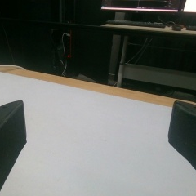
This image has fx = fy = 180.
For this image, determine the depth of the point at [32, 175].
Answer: 19.7 cm
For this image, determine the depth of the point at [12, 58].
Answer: 158.9 cm
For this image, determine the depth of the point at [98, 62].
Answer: 231.9 cm
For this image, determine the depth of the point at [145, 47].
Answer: 218.6 cm
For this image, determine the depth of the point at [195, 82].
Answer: 175.1 cm
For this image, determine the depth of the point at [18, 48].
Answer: 157.0 cm
